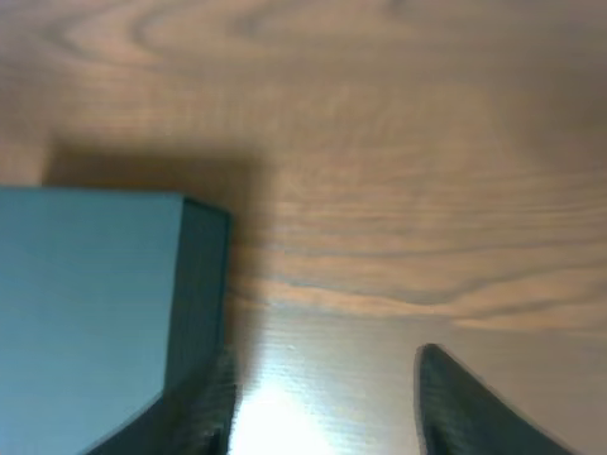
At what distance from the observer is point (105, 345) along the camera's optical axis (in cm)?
27.2

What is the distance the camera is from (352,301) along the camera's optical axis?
32.1 centimetres

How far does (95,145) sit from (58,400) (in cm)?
22.3

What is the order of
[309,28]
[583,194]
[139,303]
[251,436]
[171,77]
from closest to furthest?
[139,303] → [583,194] → [251,436] → [309,28] → [171,77]

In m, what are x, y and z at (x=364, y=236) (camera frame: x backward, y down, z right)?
(-0.324, 0.007, 0.049)

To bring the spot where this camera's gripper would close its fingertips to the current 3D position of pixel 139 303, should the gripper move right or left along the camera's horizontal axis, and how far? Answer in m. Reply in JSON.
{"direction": "left", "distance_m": 0.110}

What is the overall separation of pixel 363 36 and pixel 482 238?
7.62 inches

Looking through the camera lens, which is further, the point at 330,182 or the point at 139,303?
the point at 330,182

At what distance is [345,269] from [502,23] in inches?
9.18

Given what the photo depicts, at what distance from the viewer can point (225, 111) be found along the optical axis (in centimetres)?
36.3

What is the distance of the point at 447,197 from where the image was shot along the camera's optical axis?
313mm

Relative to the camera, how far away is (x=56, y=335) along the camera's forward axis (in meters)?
0.281

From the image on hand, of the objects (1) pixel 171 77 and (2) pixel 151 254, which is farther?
(1) pixel 171 77

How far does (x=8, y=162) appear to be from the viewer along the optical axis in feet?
1.341

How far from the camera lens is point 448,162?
0.316 m

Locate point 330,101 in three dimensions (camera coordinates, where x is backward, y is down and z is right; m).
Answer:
(-0.342, -0.105, 0.023)

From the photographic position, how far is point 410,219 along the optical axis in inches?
12.51

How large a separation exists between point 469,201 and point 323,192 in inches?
4.52

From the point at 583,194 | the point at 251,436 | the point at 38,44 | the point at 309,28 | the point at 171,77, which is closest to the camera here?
the point at 583,194

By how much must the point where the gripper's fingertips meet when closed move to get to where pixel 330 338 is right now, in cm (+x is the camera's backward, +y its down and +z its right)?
(-22.7, 5.2, 1.8)

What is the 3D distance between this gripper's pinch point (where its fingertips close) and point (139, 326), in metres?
0.207

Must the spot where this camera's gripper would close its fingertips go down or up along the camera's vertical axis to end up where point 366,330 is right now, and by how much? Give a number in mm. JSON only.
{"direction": "down", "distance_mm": 45}

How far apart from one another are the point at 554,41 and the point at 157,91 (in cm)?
33.7

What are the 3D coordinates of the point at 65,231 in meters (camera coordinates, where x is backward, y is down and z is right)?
(-0.288, 0.003, -0.164)

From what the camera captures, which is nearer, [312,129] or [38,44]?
[312,129]

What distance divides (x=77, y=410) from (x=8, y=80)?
34.0cm

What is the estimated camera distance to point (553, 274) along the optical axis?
29.1cm
